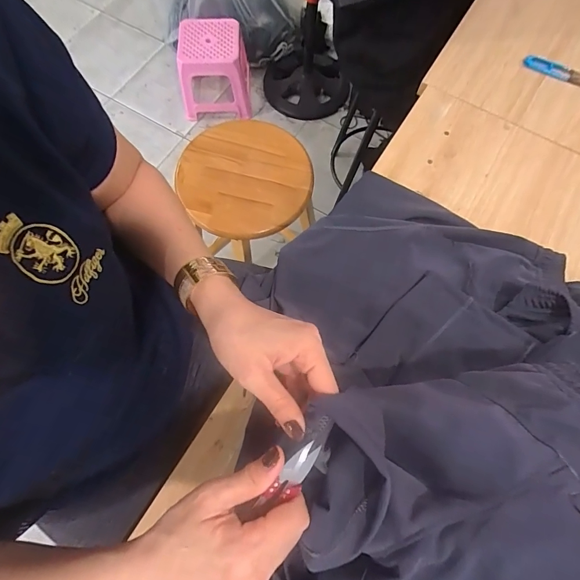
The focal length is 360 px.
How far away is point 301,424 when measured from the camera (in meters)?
0.258

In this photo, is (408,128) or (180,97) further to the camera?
(180,97)

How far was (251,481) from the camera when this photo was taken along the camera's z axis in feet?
0.808

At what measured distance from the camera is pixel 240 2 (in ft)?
4.557

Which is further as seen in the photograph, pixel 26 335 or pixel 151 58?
pixel 151 58

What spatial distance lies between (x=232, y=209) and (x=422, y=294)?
423mm

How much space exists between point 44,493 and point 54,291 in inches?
9.95

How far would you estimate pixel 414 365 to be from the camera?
0.439 meters

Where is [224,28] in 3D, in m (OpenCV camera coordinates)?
(-0.236, -0.945, 1.320)

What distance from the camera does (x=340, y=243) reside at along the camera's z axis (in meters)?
0.511

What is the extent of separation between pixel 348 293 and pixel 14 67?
392mm

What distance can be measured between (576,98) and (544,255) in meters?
0.344

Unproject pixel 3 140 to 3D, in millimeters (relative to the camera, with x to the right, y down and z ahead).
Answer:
(-141, -74, 179)

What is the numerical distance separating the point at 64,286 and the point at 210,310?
98 millimetres

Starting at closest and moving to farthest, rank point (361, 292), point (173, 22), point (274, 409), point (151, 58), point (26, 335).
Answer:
point (26, 335), point (274, 409), point (361, 292), point (173, 22), point (151, 58)

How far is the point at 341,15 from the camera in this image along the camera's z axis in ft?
2.624

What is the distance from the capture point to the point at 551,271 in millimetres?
483

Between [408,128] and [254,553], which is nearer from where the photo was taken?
[254,553]

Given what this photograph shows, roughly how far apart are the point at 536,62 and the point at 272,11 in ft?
3.924

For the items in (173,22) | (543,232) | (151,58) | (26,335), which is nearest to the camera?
(26,335)

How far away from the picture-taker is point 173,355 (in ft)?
1.376

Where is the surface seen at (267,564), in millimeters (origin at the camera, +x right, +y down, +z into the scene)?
(-14, 169, 225)

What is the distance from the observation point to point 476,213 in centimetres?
56.3
